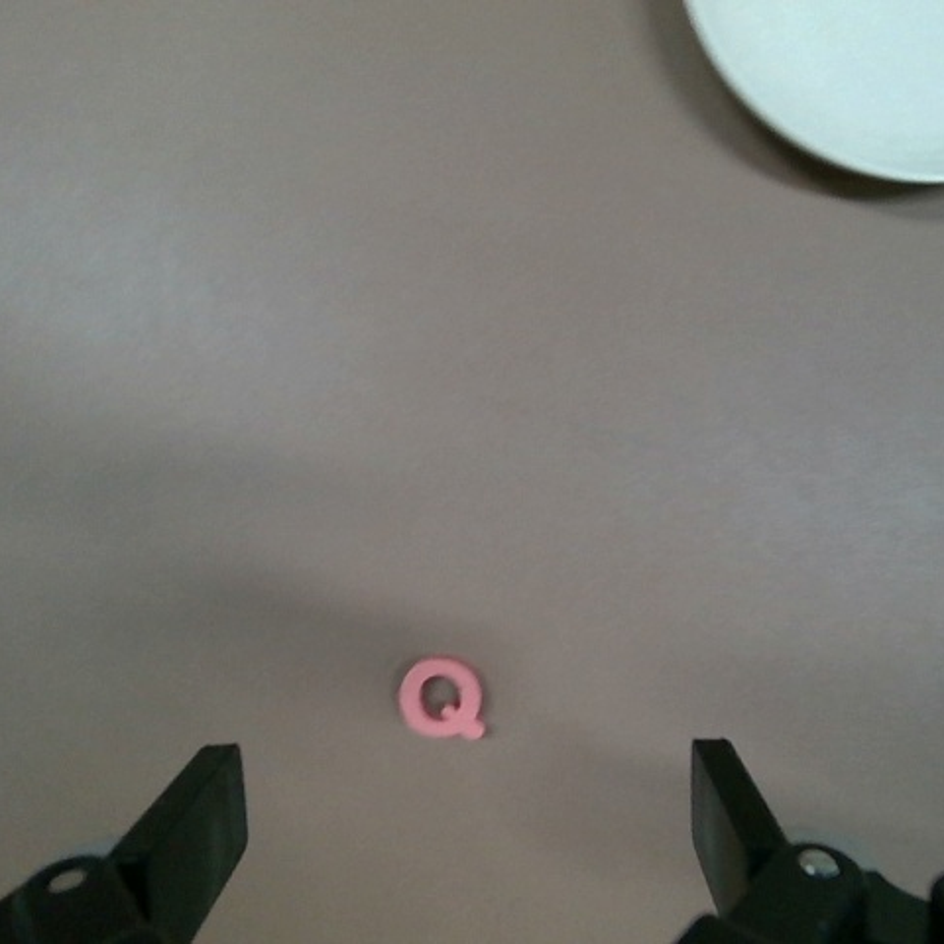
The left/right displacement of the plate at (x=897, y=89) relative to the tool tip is 16.9 cm right.
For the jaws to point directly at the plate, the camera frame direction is up.
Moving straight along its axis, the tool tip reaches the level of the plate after 17.2 cm.
